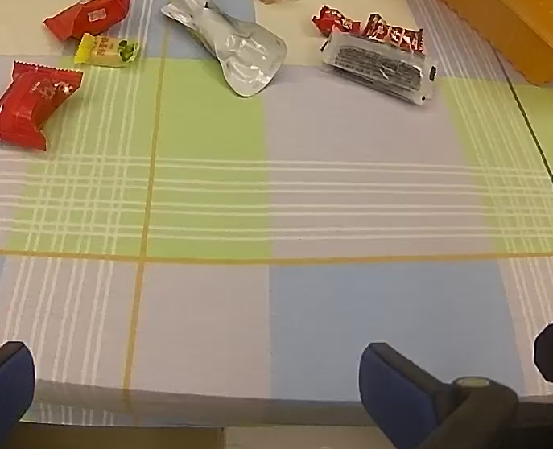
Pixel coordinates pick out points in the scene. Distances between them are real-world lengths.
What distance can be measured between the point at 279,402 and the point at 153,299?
0.086 m

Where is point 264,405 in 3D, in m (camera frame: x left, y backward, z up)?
(0.005, -0.295, -0.092)

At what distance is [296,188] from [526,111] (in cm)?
22.7

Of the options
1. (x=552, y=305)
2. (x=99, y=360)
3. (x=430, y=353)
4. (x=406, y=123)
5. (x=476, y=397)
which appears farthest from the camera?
(x=406, y=123)

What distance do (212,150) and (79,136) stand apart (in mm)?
87

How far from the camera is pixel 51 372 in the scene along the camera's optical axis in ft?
0.913

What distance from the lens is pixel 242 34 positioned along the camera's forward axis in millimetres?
418

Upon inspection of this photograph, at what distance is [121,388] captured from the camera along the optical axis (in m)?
0.282

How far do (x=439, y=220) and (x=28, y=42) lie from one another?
325 millimetres

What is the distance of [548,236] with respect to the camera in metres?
0.387

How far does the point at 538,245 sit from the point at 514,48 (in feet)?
0.636

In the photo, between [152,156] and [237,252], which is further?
[152,156]

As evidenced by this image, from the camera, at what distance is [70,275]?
31.2 cm

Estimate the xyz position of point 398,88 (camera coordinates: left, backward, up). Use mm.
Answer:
(-91, -430, 99)

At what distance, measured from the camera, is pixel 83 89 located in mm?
395

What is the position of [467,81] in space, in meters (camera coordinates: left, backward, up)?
(-0.160, -0.471, 0.115)

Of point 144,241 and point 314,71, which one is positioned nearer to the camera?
point 144,241

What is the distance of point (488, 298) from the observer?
350mm

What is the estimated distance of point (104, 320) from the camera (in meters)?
0.301

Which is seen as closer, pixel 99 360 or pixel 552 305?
pixel 99 360

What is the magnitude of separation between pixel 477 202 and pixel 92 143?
25.8 cm

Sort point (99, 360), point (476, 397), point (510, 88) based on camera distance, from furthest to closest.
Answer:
point (510, 88)
point (99, 360)
point (476, 397)

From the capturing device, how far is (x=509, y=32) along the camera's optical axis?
1.545ft
